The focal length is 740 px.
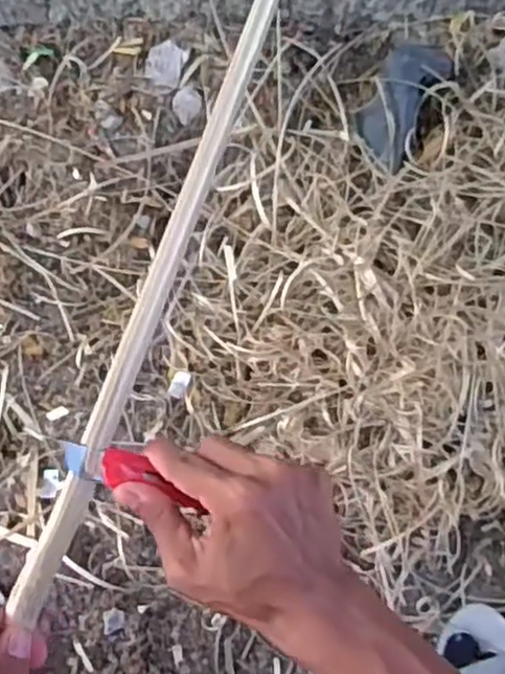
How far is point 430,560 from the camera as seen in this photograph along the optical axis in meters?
0.869

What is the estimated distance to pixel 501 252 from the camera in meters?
1.024

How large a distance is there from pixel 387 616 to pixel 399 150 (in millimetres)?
779

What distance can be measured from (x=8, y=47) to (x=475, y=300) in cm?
76.4

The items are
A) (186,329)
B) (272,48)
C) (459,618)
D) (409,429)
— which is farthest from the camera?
(272,48)

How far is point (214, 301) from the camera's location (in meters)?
1.003

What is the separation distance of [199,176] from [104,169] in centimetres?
60.6

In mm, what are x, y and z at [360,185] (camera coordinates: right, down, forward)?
(151, -211, 1062)

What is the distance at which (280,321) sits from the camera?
3.248 feet

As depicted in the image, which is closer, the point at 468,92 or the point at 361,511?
the point at 361,511

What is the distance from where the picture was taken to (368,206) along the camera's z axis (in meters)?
1.049

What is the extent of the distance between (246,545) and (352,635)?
0.075 m

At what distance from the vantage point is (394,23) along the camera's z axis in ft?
3.755

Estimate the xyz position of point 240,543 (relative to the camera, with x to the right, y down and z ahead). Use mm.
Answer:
(-6, 108, 385)

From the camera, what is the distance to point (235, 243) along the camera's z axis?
103.2 centimetres

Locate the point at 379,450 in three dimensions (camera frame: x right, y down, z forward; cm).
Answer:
(15.1, 13.7, 89.3)

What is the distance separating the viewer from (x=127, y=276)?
1.028 m

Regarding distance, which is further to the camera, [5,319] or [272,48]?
[272,48]

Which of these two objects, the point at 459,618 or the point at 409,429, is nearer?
the point at 459,618

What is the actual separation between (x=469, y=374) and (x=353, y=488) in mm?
220

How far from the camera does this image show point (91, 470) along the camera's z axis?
1.361ft

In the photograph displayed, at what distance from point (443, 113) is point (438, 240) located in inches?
7.30

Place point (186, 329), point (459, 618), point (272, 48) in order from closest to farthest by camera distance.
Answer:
point (459, 618), point (186, 329), point (272, 48)
